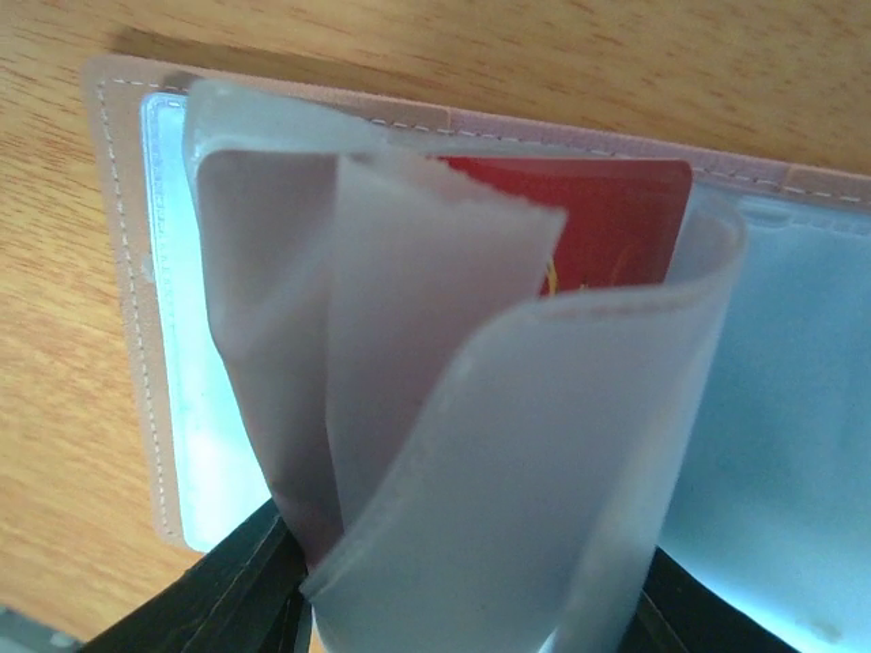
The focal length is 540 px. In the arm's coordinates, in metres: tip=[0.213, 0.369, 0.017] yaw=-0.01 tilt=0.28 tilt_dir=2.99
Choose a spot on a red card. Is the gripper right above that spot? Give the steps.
Red card: at (623, 204)
Spot straight below the gripper: (435, 512)
Error right in the image ~ 0.024 m
Error up in the image ~ 0.055 m
Image right, in the arm's axes = (cos(yaw), sin(yaw)) = (cos(-0.01), sin(-0.01)) = (1.000, -0.010)
Image up, in the arm's axes = (-sin(yaw), cos(yaw)) = (0.010, 1.000)
Move = error right * image right + error up * image up = 0.024 * (1.000, -0.010) + 0.055 * (0.010, 1.000) = (0.025, 0.055) m
New position = tip + move = (0.213, 0.369) + (0.025, 0.055) = (0.238, 0.424) m
Length of the move = sqrt(0.025**2 + 0.055**2) = 0.060 m
Lined up (within 0.02 m)? 0.060 >= 0.02, so no
